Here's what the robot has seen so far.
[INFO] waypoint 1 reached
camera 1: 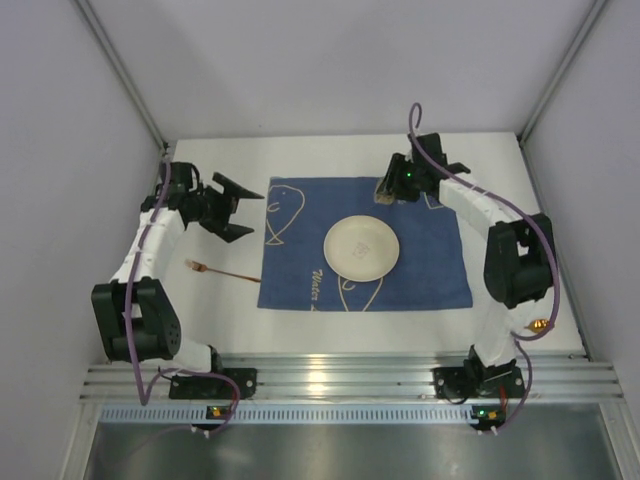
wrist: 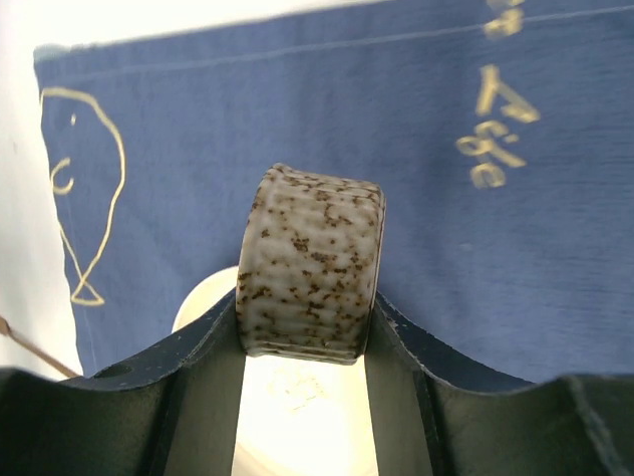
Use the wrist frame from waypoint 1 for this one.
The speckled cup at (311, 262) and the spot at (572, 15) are 169 mm apart.
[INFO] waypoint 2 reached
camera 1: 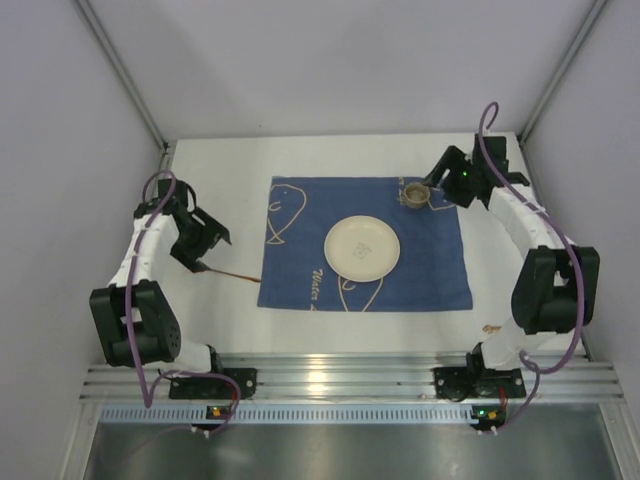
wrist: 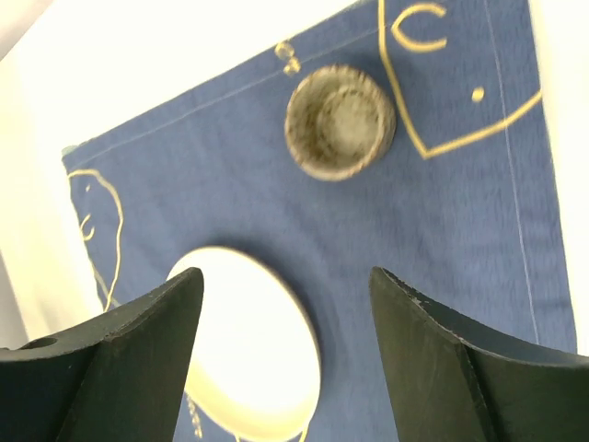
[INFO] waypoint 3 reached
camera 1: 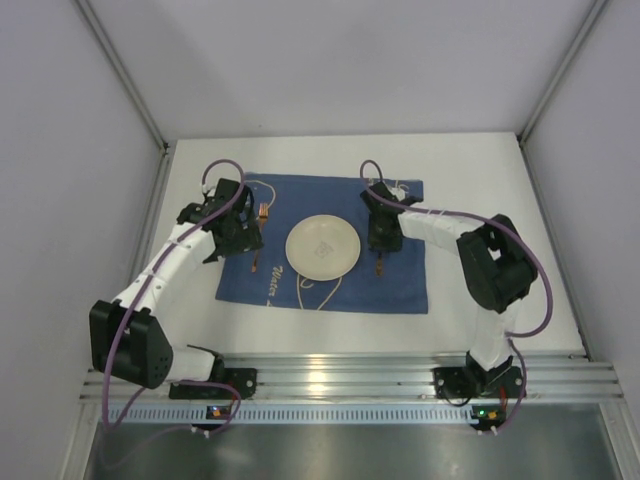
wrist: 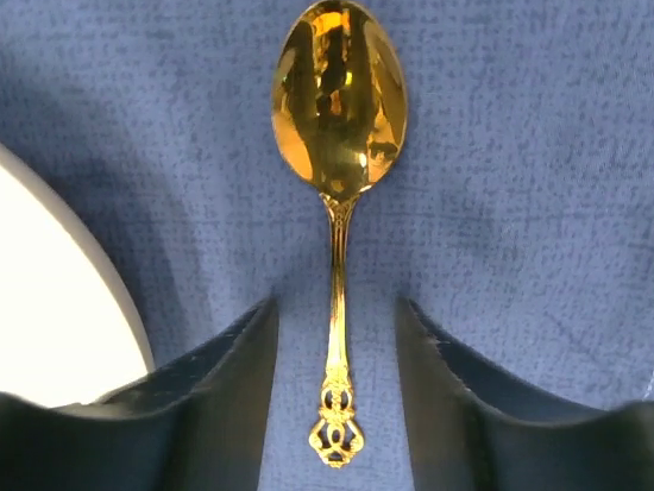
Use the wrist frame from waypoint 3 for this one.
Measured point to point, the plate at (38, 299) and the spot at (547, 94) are 167 mm apart.
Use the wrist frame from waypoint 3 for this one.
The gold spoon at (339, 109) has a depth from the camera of 116 mm.
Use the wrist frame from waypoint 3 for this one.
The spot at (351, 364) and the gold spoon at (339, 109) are 87 mm apart.
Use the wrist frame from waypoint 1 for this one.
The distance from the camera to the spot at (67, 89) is 339 mm.
